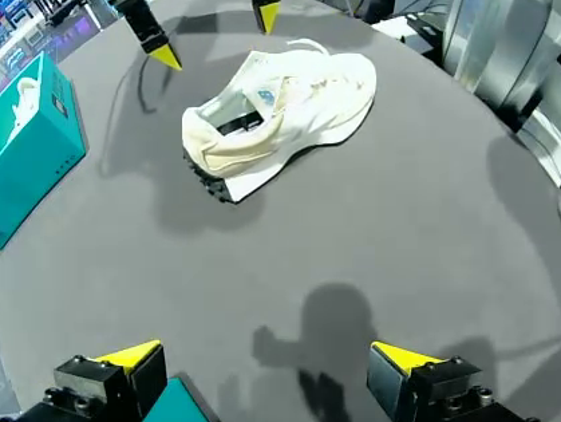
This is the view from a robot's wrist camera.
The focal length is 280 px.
Going by depth from the camera, is the point at (155, 221) the nearer one relative to the point at (405, 265)? Reply YES or NO.
=> NO.
Which is farther from the spot the photo was taken from, the point at (142, 275) or the point at (403, 85)?
=> The point at (403, 85).
Am I right that the point at (486, 59) is closer to the camera than the point at (368, 99), or not? Reply YES or NO.
=> NO.
